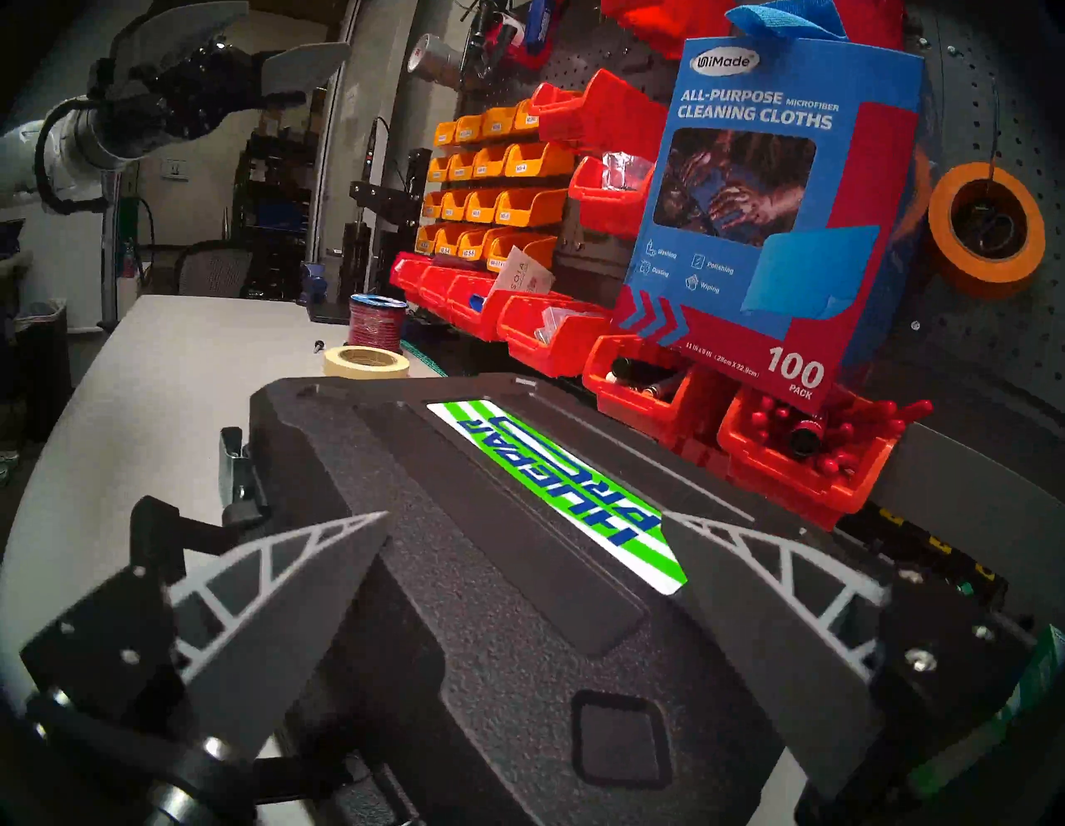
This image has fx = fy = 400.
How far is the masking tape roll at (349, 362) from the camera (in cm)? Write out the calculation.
True size: about 11.3 cm
Opposite edges: (323, 362), (409, 362)
Size in the image = 409 - 323 = 86 px
Distance from the camera = focal length * true size / size in the image = 400 * 11.3 / 86 = 52.6 cm
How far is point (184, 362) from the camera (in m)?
0.45
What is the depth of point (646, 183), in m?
0.35
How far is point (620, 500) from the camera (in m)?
0.16
